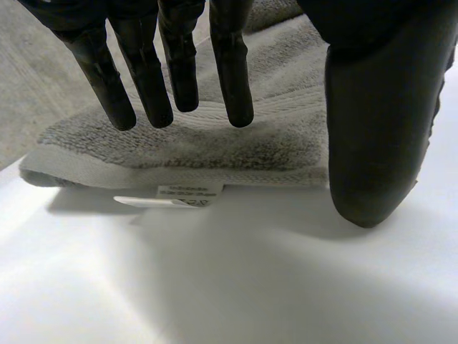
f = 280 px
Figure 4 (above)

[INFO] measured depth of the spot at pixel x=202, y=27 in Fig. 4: 726 mm
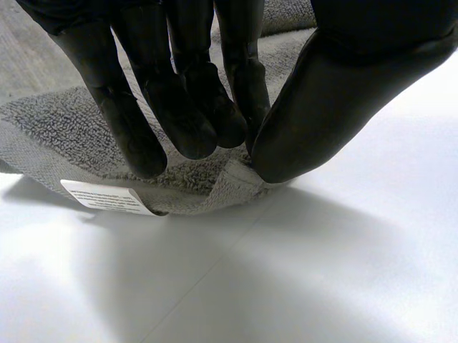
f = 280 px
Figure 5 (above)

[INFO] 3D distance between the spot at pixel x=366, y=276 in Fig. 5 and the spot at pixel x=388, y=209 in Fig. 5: 47 mm
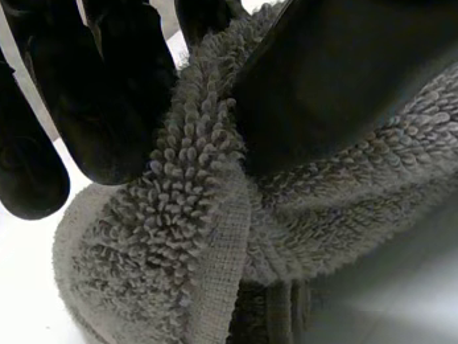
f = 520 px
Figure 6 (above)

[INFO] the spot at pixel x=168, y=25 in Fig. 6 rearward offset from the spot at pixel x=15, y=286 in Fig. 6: 311 mm
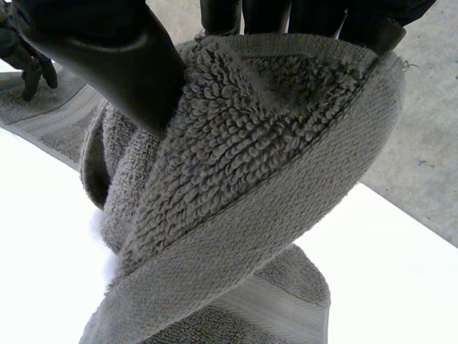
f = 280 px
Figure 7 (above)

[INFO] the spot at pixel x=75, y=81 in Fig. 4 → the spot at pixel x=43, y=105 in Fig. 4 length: 76 mm
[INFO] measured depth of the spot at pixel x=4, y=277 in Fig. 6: 432 mm
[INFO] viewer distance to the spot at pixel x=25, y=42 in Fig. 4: 486 mm
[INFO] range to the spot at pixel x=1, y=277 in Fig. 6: 434 mm
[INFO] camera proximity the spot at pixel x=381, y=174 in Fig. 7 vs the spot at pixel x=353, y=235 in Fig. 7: the spot at pixel x=353, y=235 in Fig. 7
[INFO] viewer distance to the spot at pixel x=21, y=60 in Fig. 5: 475 mm
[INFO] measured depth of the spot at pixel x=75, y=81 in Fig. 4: 546 mm
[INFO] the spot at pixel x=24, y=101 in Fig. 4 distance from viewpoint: 496 mm
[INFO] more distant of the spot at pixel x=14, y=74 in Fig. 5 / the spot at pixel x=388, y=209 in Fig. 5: the spot at pixel x=14, y=74 in Fig. 5
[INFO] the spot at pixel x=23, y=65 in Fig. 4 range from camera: 489 mm
